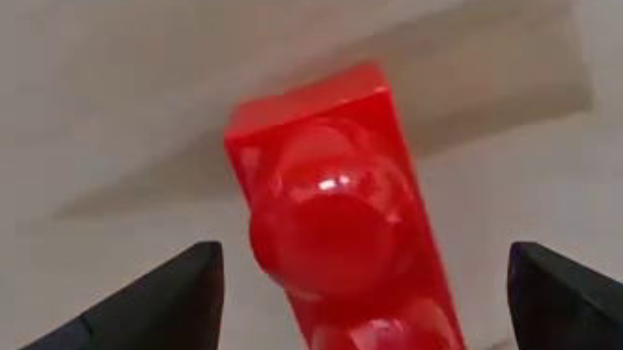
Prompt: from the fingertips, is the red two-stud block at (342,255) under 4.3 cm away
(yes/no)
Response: Yes.

